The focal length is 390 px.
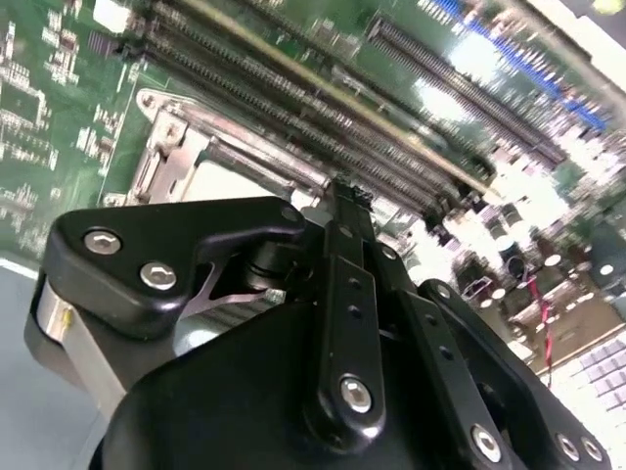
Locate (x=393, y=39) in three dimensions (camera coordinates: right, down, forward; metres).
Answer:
(0.027, -0.063, 0.125)

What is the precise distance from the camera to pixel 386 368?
8.2 cm

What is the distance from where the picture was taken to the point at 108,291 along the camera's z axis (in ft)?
0.219

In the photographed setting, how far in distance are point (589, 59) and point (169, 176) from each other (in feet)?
0.475

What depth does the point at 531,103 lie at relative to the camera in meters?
0.143

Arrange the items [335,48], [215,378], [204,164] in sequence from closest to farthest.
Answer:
[215,378] → [335,48] → [204,164]

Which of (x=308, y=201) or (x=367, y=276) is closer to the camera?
(x=367, y=276)

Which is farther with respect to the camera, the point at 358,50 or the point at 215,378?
the point at 358,50

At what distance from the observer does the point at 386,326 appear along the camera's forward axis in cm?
9.8

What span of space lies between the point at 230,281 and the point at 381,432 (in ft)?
0.188

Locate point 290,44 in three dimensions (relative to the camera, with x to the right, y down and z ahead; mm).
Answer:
(-7, -65, 134)

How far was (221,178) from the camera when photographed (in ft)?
0.529

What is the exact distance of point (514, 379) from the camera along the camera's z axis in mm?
90

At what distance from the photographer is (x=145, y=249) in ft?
0.251

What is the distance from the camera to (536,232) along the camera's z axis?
0.584ft

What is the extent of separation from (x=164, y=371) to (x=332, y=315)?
0.107 feet

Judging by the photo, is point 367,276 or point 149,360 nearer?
point 149,360

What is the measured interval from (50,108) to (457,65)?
0.519 feet

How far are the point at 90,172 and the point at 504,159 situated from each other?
0.582 ft

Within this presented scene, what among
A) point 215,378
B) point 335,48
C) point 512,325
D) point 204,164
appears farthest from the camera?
point 512,325

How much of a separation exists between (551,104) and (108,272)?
0.155 meters

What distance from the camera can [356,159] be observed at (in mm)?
159

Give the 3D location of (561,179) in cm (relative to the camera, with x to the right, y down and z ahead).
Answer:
(10.5, -2.2, 16.1)
